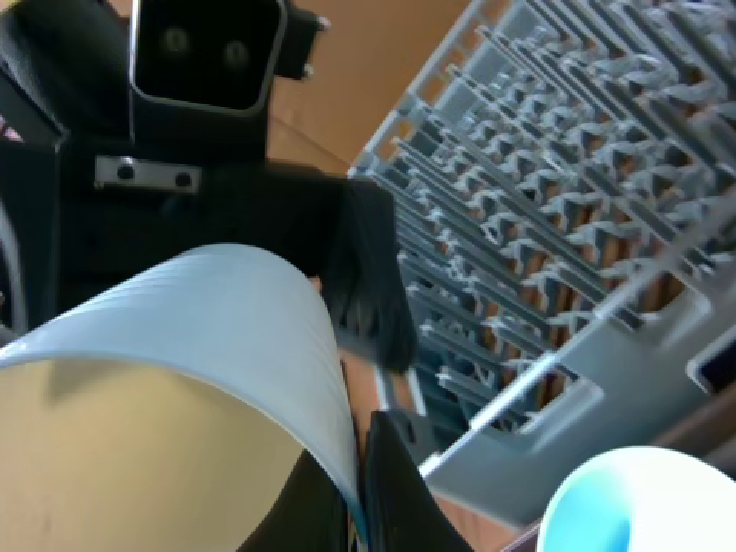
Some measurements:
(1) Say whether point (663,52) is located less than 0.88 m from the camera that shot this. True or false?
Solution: true
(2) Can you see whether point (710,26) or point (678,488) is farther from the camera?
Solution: point (710,26)
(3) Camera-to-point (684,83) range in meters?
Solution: approximately 0.394 m
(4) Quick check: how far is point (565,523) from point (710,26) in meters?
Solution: approximately 0.379 m
